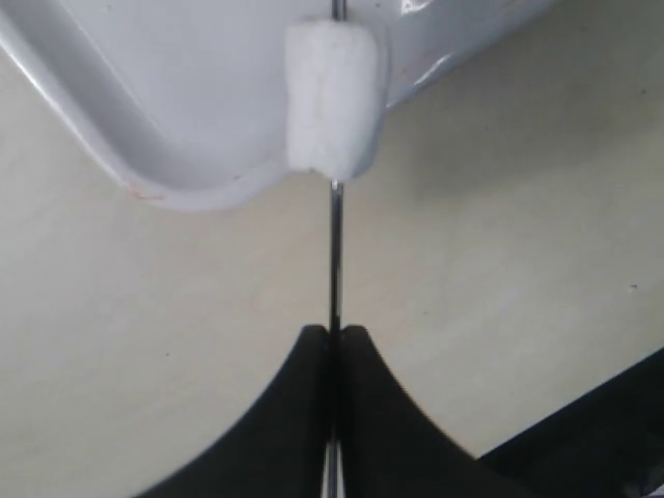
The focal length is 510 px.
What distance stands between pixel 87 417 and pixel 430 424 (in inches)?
6.04

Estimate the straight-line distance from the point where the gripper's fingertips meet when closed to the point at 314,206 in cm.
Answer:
6.8

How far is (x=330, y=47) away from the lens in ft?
0.285

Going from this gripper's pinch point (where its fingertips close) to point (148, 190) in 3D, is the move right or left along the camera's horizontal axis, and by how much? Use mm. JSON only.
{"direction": "left", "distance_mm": 54}

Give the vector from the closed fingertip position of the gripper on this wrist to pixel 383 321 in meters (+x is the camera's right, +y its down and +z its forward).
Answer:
(0.020, 0.006, 0.084)

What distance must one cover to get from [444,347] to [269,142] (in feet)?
0.390

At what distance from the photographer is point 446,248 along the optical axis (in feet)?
0.649

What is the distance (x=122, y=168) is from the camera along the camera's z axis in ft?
0.466

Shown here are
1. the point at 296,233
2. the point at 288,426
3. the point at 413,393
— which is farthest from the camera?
the point at 413,393

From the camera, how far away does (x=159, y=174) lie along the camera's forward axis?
5.86 inches

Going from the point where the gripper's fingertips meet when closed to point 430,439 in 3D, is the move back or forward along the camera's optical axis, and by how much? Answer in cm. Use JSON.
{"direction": "back", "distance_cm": 4.7}

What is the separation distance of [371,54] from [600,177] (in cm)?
15.4

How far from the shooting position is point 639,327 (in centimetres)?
24.5

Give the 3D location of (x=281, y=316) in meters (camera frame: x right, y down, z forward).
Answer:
(-0.018, 0.034, 0.190)

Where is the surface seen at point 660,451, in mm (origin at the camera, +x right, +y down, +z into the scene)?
(235, 161, 366)

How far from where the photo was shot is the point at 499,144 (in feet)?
0.609

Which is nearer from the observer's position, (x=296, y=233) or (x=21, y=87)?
(x=21, y=87)

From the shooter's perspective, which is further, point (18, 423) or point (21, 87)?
point (18, 423)

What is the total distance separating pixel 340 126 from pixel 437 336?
0.482 feet

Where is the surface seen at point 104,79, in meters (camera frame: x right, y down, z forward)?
(-0.061, -0.040, 0.140)

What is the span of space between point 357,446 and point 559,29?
159 mm

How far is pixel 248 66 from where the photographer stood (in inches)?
5.89

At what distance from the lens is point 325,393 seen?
0.090 metres

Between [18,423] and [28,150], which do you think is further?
[18,423]

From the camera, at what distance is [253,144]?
157 millimetres

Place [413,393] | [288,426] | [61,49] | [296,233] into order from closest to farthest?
1. [288,426]
2. [61,49]
3. [296,233]
4. [413,393]

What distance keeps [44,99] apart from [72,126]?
1.6 cm
